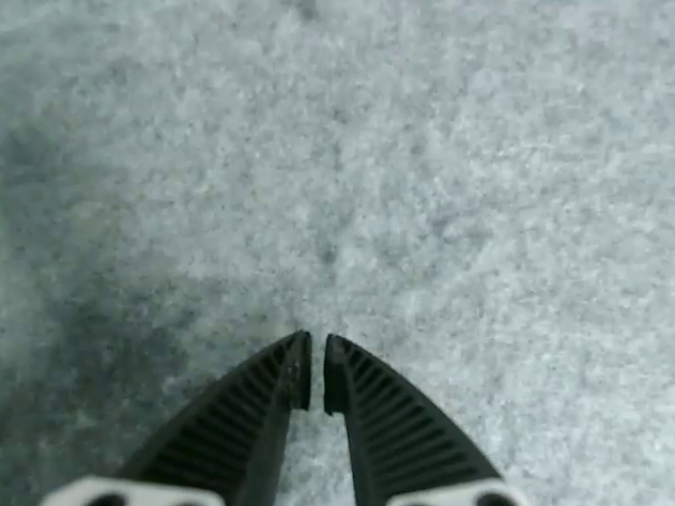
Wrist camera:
Give the 3D distance separating the point at 323,413 and the point at 368,281. Answer in millimeters. Roughly is fine.
Answer: Straight line: 38 millimeters.
Please tell me the depth of the point at 79,226 as seen from the camera. Answer in millimeters. Roughly is fine.
Answer: It's roughly 139 millimeters from the lens.
If you measured from the camera, would the point at 368,281 or the point at 235,465 be closer?
Answer: The closer one is the point at 235,465.
Between the point at 457,466 and the point at 323,413, what's closest to the camera?
Answer: The closer one is the point at 457,466.
Depth reading at the point at 642,275? Answer in millimeters. Roughly is fine.
Answer: That's 136 millimeters.
camera to the point at 292,164 distance pls
Answer in millimeters. Roughly is fine.
Answer: The depth is 141 millimeters.
What's the 3D distance the point at 235,465 to the point at 79,226? Answer in millimeters. Roughly is fine.
Answer: Close to 91 millimeters.
